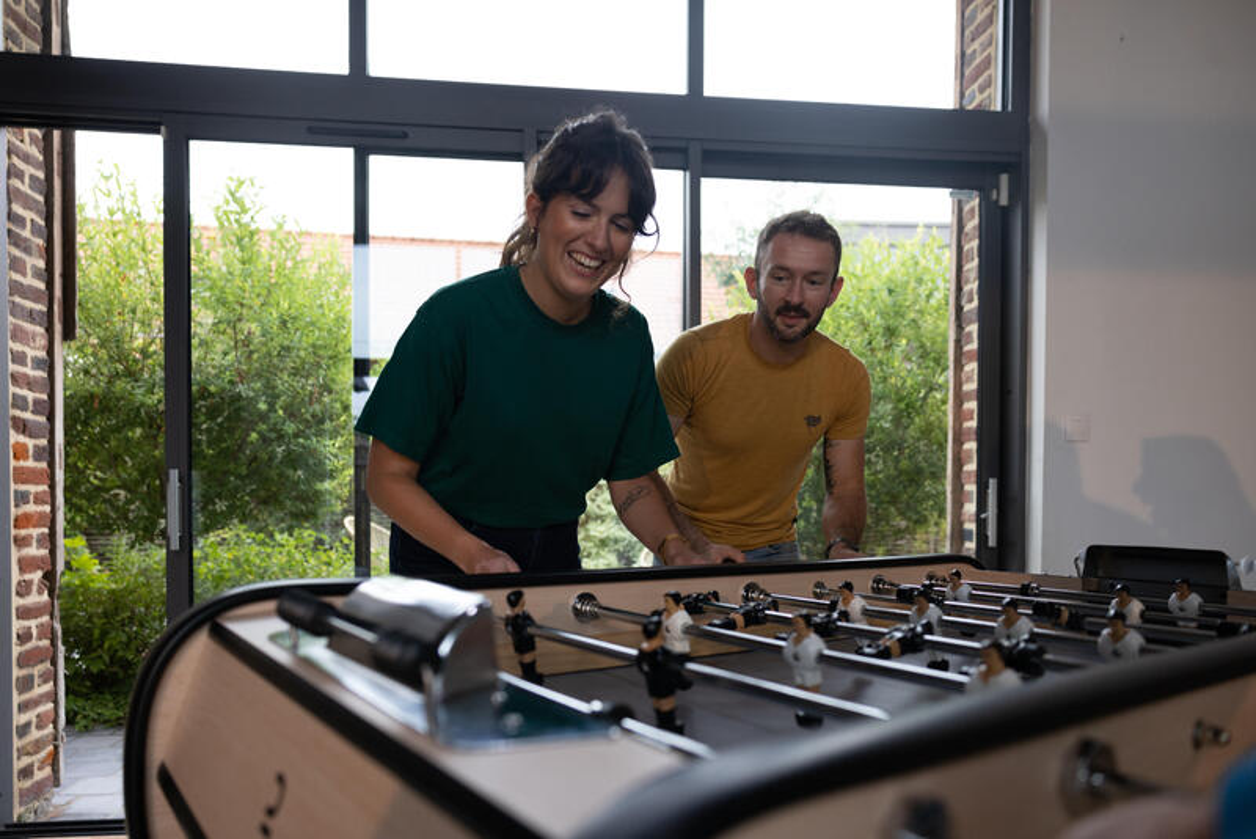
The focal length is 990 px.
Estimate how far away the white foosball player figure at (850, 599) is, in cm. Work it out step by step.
Endpoints: (851, 581), (852, 622)
Real span ≈ 6.4 cm
Apparent span = √((852 − 851)² + (622 − 581)²) = 41 px
Distance from the camera = focal length × real span ÷ apparent span = 990 × 6.4 ÷ 41 = 154.5 cm
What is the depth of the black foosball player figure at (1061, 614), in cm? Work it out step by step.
Endpoints: (1031, 611), (1083, 619)
Real span ≈ 7.9 cm
Apparent span = √((1083 − 1031)² + (619 − 611)²) = 53 px
Distance from the camera = focal length × real span ÷ apparent span = 990 × 7.9 ÷ 53 = 147.6 cm
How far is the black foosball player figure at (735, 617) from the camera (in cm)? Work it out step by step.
Endpoints: (709, 622), (767, 621)
Real span ≈ 8.0 cm
Apparent span = √((767 − 709)² + (622 − 621)²) = 58 px
Distance from the camera = focal length × real span ÷ apparent span = 990 × 8.0 ÷ 58 = 136.6 cm
